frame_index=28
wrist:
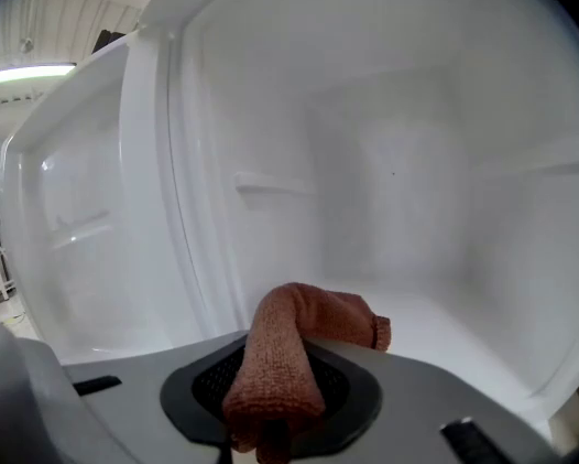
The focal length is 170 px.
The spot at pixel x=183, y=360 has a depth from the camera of 55mm.
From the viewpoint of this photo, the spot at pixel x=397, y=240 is 182mm away.
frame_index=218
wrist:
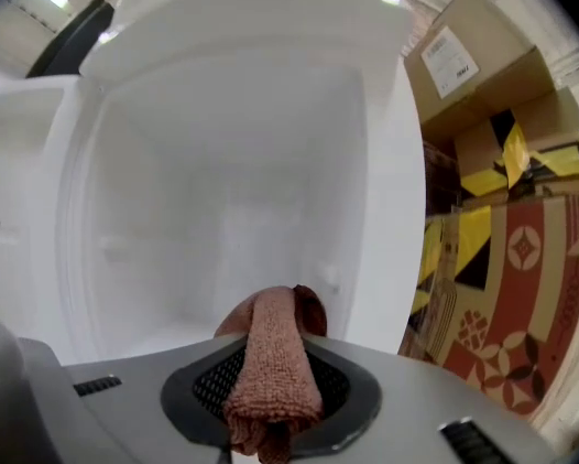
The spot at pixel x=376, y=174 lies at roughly 78mm from the camera.
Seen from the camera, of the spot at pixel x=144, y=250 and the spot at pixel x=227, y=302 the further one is the spot at pixel x=227, y=302.
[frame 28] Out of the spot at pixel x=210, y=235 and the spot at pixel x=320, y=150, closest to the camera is the spot at pixel x=210, y=235.
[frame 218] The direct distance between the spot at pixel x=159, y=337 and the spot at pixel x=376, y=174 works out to 301mm.
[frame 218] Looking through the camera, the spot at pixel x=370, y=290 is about 79mm away.
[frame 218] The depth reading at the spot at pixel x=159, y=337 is 167mm.
